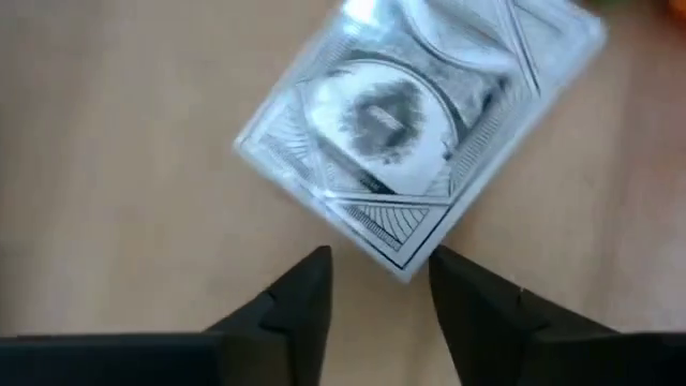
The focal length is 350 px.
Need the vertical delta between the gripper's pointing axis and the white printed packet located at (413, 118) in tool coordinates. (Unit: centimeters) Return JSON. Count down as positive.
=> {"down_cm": -4}
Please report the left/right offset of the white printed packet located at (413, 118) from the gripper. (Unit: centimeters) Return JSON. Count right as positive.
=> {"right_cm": 1}
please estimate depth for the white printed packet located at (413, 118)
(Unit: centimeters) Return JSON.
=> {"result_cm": 10}
